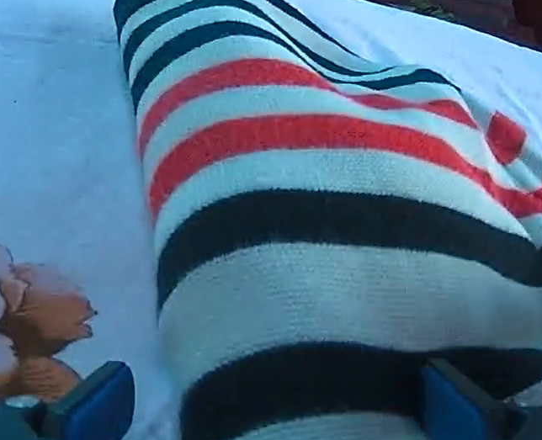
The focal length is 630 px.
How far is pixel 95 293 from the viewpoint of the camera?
0.649 feet

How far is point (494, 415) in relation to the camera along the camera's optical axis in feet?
0.338

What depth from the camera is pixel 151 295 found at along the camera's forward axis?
203 millimetres

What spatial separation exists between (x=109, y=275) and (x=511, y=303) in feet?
0.420

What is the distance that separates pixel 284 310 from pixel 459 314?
1.91 inches

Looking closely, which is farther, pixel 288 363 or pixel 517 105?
pixel 517 105

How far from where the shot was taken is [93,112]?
0.278 metres

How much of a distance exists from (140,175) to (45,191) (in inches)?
1.56

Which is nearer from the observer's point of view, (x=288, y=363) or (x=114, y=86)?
(x=288, y=363)

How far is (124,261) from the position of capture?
0.212 m

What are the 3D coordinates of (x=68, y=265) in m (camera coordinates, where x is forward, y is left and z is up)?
(0.205, 0.068, -0.015)

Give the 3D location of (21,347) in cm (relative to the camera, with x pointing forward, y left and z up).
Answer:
(17.5, 7.5, -3.8)

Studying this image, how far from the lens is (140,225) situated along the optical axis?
227 millimetres

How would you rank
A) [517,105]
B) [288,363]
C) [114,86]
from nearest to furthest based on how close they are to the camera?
[288,363], [114,86], [517,105]

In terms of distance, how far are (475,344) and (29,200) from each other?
0.536 ft

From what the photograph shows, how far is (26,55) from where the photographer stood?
295 millimetres

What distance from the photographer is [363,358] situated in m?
0.138

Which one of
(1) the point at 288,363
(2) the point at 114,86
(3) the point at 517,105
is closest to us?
(1) the point at 288,363

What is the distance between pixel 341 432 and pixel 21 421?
0.066 meters

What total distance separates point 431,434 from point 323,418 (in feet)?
0.077

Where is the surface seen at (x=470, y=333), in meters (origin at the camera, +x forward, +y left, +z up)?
(0.156, -0.052, -0.029)

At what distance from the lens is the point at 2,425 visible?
8.9 cm
